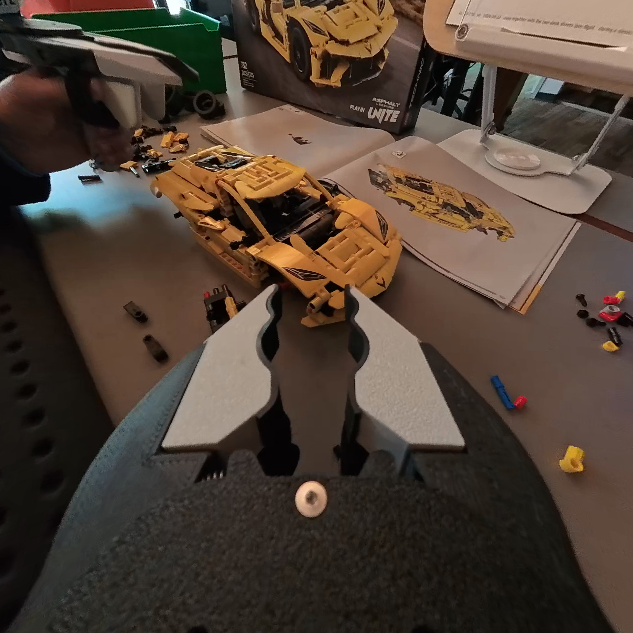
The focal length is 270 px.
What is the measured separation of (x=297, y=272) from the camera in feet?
0.632

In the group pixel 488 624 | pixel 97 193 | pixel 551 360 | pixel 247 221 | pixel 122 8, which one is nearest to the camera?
pixel 488 624

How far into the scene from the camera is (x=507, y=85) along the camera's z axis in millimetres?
1808

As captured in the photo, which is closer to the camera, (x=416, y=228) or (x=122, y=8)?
(x=416, y=228)

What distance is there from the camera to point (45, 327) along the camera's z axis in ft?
0.656

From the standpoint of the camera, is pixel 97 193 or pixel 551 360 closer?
pixel 551 360

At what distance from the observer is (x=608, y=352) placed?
0.701ft

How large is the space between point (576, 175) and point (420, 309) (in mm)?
368

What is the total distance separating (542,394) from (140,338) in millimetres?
307

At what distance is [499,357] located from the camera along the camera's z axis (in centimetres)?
20.9

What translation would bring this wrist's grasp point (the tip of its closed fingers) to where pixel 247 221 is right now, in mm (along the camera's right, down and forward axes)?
(-66, -77, 106)

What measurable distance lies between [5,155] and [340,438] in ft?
1.329

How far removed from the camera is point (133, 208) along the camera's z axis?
0.316 meters

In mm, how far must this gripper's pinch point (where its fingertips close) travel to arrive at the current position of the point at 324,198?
149

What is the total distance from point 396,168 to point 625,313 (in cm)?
27.8

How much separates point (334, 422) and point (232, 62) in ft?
3.097

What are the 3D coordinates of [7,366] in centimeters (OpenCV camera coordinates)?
(-20.4, 3.3, 17.5)

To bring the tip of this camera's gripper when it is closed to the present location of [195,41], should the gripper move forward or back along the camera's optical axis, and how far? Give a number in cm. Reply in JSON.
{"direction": "forward", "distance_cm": 32.9}

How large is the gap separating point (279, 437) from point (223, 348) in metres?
0.104

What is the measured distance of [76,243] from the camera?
277mm

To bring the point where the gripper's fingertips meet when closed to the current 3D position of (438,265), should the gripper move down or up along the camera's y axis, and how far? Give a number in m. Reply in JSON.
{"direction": "up", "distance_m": 0.036}

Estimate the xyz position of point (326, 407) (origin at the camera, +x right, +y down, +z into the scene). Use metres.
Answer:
(0.007, 0.063, 0.184)

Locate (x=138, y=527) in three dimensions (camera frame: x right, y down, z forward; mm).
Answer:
(-31, 37, 46)

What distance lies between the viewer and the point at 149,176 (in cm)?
36.0

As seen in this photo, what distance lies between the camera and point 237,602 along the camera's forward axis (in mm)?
39

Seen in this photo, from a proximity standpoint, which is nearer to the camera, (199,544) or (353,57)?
(199,544)

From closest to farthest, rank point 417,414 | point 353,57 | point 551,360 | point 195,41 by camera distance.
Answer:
1. point 417,414
2. point 551,360
3. point 353,57
4. point 195,41
